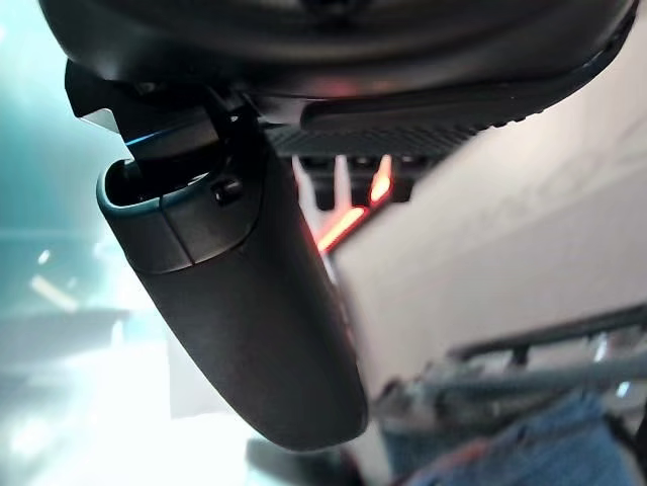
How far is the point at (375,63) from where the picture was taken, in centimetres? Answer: Around 4.9cm.
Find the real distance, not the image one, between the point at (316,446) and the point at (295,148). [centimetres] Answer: Around 8.0cm.
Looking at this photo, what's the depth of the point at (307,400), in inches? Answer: Around 2.9in.
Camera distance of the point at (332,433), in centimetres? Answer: Around 8.0cm.
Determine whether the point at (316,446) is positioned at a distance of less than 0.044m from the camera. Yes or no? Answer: No.
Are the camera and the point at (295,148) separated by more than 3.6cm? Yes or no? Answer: Yes.
